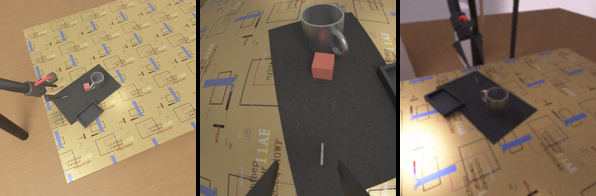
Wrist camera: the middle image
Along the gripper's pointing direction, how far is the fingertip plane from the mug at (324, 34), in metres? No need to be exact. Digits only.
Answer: 0.11
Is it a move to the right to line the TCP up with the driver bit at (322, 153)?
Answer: yes
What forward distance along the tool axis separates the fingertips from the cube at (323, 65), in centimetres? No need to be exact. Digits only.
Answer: 11
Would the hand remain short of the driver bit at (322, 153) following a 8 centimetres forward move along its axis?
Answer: no
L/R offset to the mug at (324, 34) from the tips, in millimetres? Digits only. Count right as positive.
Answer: 27
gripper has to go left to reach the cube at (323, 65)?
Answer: no
